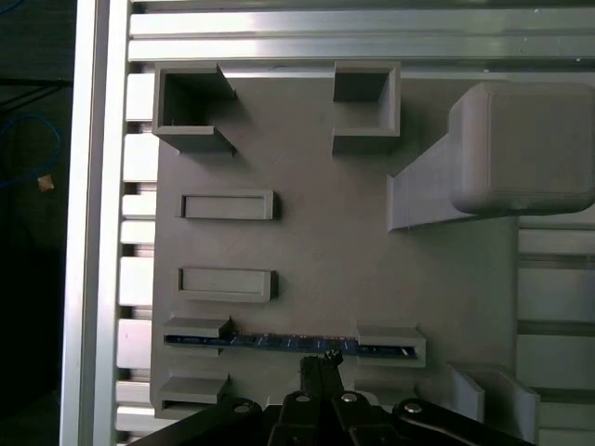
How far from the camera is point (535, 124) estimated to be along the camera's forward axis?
79mm

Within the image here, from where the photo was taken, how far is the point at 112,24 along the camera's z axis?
241 mm

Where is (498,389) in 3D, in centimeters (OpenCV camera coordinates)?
(11.0, 8.8, 19.9)

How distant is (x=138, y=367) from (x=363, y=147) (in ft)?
0.634

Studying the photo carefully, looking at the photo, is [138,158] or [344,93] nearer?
[344,93]

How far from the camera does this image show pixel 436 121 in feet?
0.715

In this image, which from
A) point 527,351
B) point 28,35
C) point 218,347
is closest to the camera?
point 218,347

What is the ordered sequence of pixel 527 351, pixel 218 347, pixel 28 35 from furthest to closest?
pixel 28 35, pixel 527 351, pixel 218 347

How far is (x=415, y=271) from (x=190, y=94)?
0.169 m

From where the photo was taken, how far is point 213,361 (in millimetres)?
223

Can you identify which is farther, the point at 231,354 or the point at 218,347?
the point at 231,354

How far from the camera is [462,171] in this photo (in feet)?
0.280

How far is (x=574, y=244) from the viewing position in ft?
0.716

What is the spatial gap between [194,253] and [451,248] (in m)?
0.153

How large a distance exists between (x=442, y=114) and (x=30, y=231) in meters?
1.273

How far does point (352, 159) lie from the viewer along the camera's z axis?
8.65 inches

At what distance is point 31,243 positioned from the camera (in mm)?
1112

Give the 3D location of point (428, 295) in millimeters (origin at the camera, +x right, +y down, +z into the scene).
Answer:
(77, 40, 216)

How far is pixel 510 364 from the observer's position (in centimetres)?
21.2

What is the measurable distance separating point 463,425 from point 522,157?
0.234 ft

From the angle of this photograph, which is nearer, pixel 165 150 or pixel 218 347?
pixel 218 347

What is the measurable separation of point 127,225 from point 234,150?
8.5 centimetres

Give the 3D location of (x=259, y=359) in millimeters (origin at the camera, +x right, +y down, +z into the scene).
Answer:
(-22, 79, 221)
